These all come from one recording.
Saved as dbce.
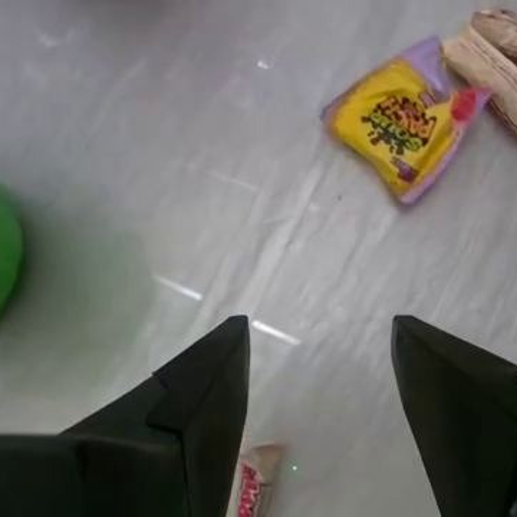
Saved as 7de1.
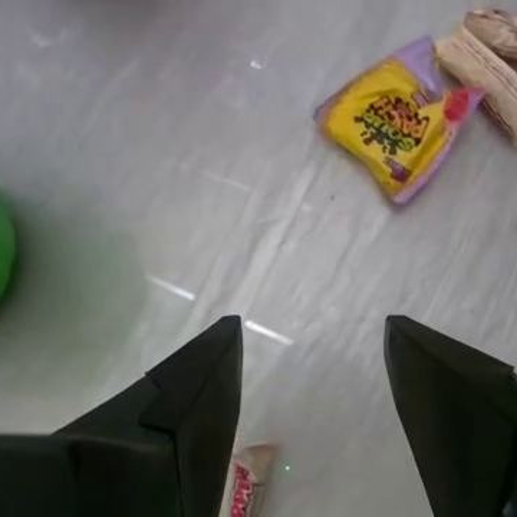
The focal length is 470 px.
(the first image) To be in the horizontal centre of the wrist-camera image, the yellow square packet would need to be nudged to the left.
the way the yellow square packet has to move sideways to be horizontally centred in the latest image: left.
